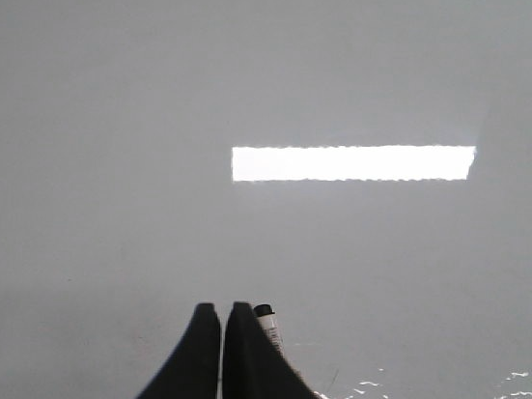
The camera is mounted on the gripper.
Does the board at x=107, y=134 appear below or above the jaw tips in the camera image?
above
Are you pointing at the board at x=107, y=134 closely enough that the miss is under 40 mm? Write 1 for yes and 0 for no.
0
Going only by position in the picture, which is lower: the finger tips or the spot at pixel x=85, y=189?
the finger tips
